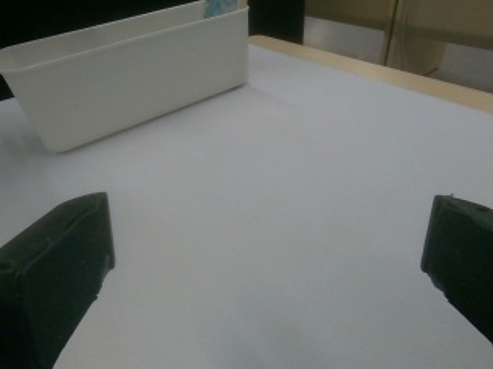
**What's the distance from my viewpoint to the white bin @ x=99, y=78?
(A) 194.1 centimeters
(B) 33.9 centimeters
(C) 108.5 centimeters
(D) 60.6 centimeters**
B

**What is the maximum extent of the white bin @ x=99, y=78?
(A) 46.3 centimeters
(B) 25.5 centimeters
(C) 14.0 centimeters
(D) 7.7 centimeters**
B

